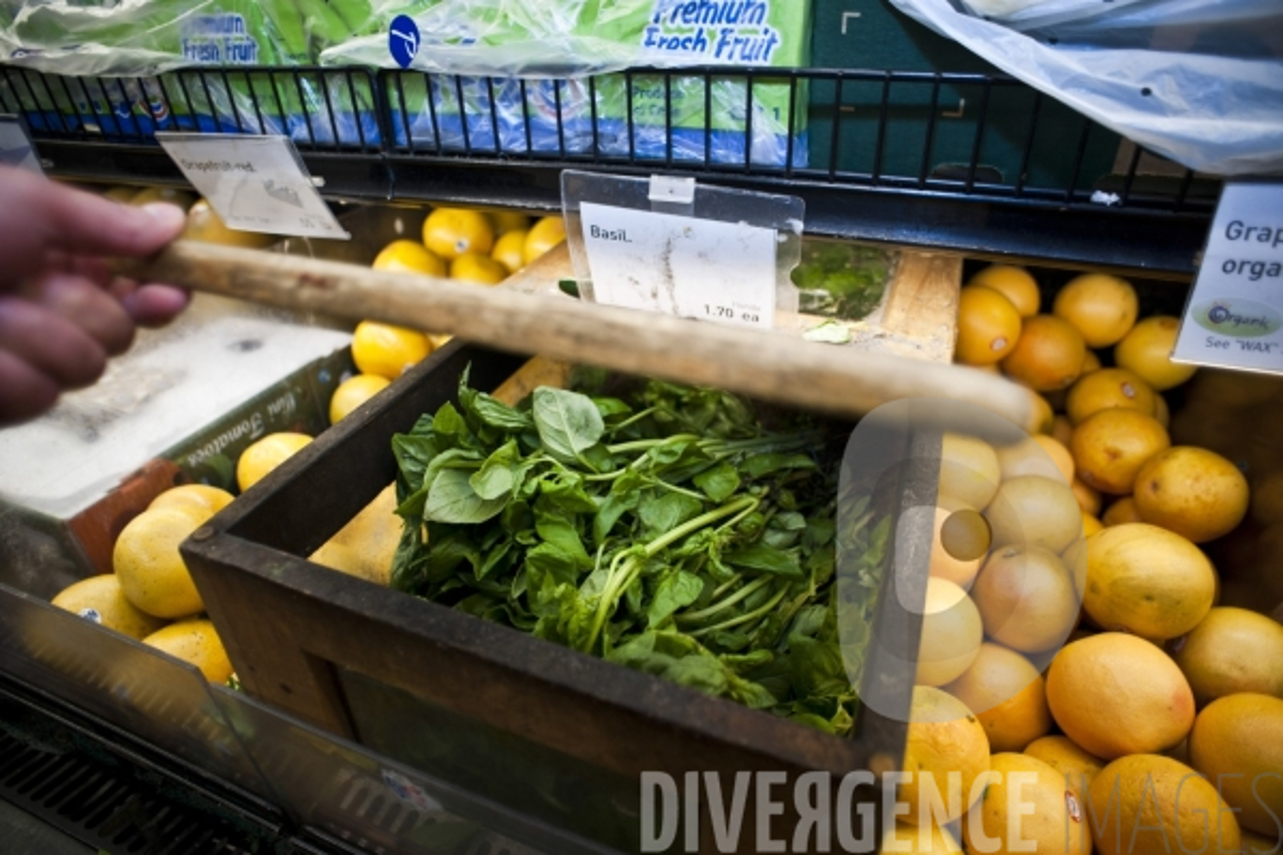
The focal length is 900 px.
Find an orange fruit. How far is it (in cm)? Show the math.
Location: (1119, 695)
Endpoints: (1048, 669), (1191, 725)
Apparent size = √((1191 - 1048)² + (725 - 669)²) = 154 px
Physical size ≈ 8.3 cm
Distance from the camera = focal length × physical size / apparent size = 900 × 8.3 / 154 = 48.5 cm
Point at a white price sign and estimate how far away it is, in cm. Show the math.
Location: (253, 183)
Endpoints: (157, 133), (350, 236)
Apparent size = √((350 - 157)² + (236 - 133)²) = 219 px
Physical size ≈ 14.8 cm
Distance from the camera = focal length × physical size / apparent size = 900 × 14.8 / 219 = 60.8 cm
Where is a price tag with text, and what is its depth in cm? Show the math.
Location: (682, 264)
Endpoints: (583, 243), (774, 286)
Apparent size = √((774 - 583)² + (286 - 243)²) = 196 px
Physical size ≈ 11.0 cm
Distance from the camera = focal length × physical size / apparent size = 900 × 11.0 / 196 = 50.5 cm
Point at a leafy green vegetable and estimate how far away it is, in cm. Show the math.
Location: (641, 536)
Endpoints: (393, 451), (868, 609)
Apparent size = √((868 - 393)² + (609 - 451)²) = 501 px
Physical size ≈ 27.1 cm
Distance from the camera = focal length × physical size / apparent size = 900 × 27.1 / 501 = 48.7 cm
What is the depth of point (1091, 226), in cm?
44.4
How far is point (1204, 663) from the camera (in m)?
0.51
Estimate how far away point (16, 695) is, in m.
0.59
